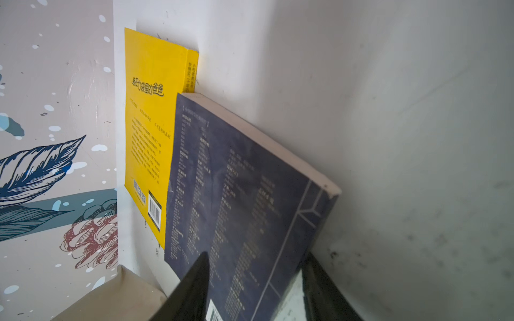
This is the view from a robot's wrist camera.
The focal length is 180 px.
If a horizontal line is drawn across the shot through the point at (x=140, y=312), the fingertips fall above it.
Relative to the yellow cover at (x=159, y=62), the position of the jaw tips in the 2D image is lower.
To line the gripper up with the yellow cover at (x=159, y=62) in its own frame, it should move 3.6 inches to the left and 3.4 inches up.
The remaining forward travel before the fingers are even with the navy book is 0.6 inches.
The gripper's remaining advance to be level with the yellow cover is 4.8 inches.
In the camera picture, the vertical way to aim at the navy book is up.
